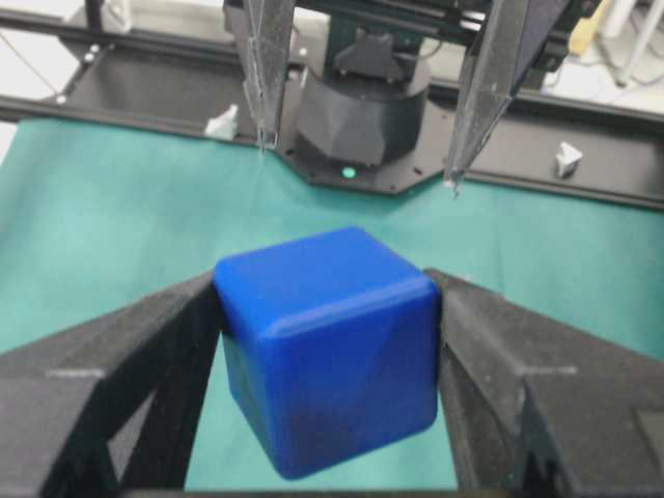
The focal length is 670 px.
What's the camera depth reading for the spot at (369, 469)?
0.465 m
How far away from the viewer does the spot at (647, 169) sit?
0.722 m
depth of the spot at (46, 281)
0.524 m
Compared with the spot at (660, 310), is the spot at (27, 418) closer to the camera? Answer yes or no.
Yes
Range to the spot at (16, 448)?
0.077 m
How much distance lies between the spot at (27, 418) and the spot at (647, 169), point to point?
0.755 m
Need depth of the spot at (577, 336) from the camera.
0.103 m
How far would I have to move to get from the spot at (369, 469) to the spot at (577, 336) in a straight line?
0.387 m
